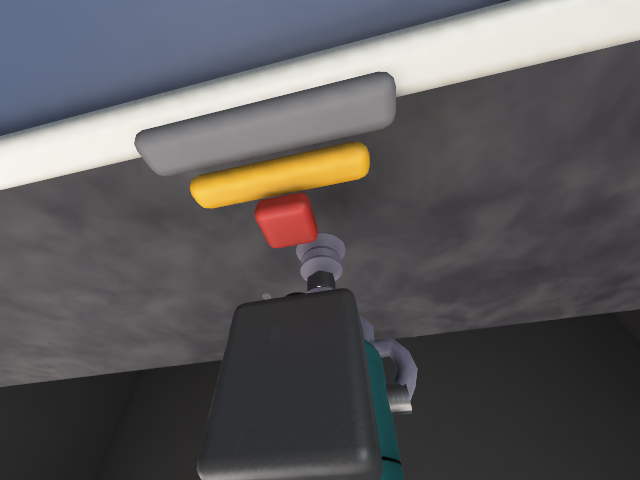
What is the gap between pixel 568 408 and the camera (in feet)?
4.776

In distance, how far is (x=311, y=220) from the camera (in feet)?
0.189

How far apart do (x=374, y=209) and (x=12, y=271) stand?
0.251 meters

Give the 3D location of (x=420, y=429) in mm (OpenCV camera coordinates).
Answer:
(573, 1080, 1527)

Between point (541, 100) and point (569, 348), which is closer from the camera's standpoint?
point (541, 100)

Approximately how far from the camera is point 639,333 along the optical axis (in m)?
1.581

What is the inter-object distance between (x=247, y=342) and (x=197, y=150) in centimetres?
4.2

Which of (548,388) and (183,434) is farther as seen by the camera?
(183,434)

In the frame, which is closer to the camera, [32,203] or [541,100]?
[541,100]

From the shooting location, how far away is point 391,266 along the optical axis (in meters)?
0.195

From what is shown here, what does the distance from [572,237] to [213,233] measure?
0.235 m

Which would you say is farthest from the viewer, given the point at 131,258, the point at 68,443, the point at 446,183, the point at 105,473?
the point at 105,473

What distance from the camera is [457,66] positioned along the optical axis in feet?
0.153

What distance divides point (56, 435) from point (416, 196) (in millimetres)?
2373

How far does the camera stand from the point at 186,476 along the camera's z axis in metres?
1.607

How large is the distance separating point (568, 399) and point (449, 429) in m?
0.673

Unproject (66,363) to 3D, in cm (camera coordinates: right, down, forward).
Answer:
(-28.1, 13.7, 29.8)

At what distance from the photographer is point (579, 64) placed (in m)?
0.108

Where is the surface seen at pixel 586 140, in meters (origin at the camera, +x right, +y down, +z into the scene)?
(0.130, -0.049, 0.131)

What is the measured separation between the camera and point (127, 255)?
0.179 metres

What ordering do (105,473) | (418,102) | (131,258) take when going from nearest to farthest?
(418,102), (131,258), (105,473)

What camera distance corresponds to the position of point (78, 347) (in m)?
0.271

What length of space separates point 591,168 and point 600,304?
0.579 ft
